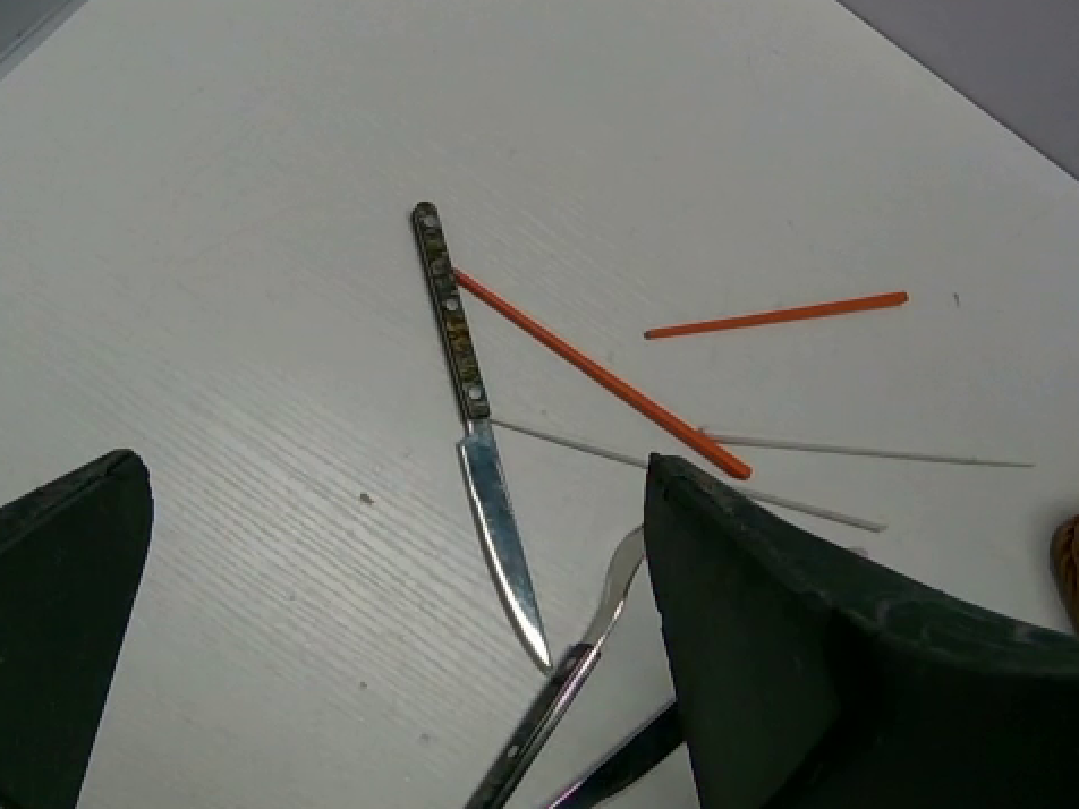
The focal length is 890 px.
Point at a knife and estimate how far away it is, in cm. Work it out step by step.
Location: (479, 456)
Opposite edges: (418, 206), (526, 648)
Apparent size = √((526 - 418)² + (648 - 206)²) = 455 px
Real size ≈ 22.0 cm
Depth = focal length · real size / apparent size = 890 · 22.0 / 455 = 43.0 cm
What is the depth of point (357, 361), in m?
0.422
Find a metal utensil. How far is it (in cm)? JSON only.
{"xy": [656, 739], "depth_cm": 40.0}
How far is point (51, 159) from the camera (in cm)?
41.0
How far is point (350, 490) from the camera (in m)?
0.400
